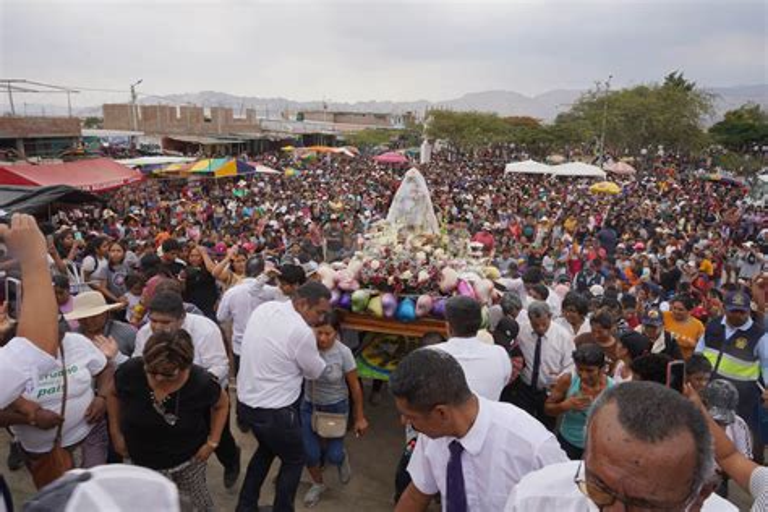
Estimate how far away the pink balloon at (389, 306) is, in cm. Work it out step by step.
Opposite edges: (389, 292), (389, 317)
Actual size ≈ 20.9 cm
Apparent size = 317 - 292 = 25 px
Focal length ≈ 550 px
Depth = focal length * actual size / apparent size = 550 * 20.9 / 25 = 459.8 cm
